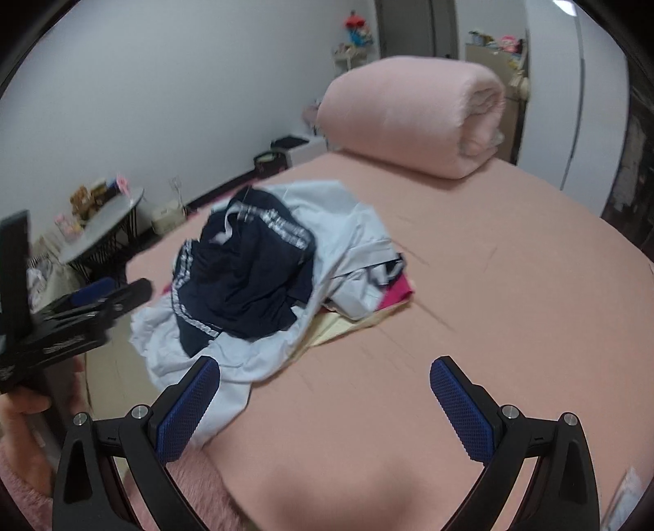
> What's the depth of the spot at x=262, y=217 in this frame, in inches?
Roughly 13.9 in
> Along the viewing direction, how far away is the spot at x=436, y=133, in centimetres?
Roughly 53.3 cm
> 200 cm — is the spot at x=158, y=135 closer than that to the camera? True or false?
True
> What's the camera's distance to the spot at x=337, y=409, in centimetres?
Roughly 28.9 cm
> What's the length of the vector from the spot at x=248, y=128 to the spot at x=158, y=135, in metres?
Roughly 0.674 m
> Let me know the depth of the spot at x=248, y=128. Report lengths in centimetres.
Roughly 154.8 cm
